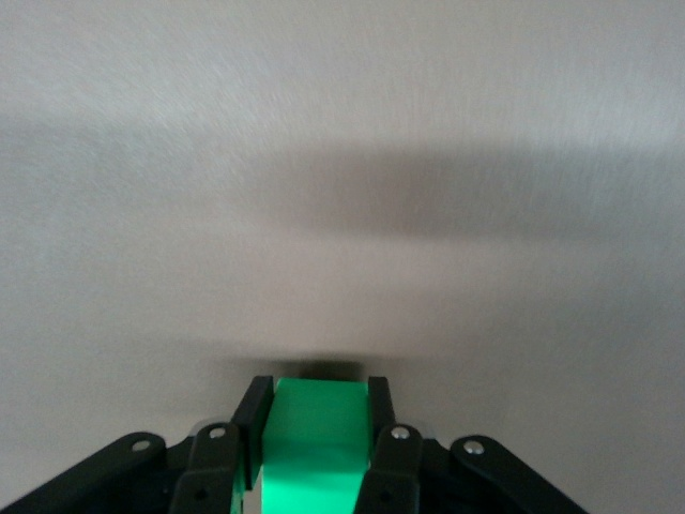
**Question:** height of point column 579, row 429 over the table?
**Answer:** It's 0 mm up.

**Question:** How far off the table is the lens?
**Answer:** It's 151 mm up.

